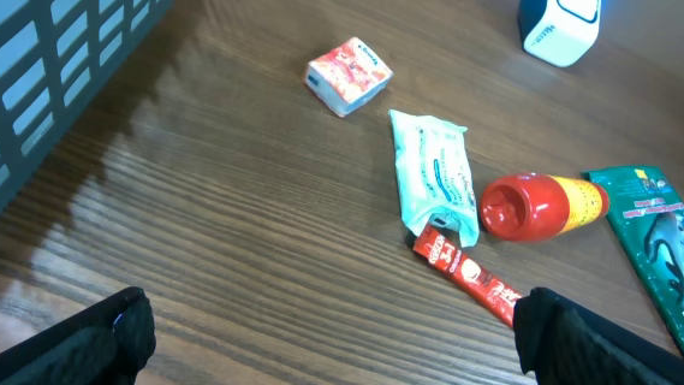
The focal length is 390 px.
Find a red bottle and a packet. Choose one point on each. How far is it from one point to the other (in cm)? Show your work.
Red bottle: at (535, 205), depth ≈ 31.9 cm
Packet: at (430, 155), depth ≈ 33.6 cm
Gap across the image ≈ 9.2 cm
Depth gap = 33.6 - 31.9 = 1.7 cm
Distance = √(gap across the image² + depth gap²) = √(9.2² + 1.7²) = 9.4 cm
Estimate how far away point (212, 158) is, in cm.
29.7
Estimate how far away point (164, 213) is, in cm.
26.5
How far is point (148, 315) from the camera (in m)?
0.095
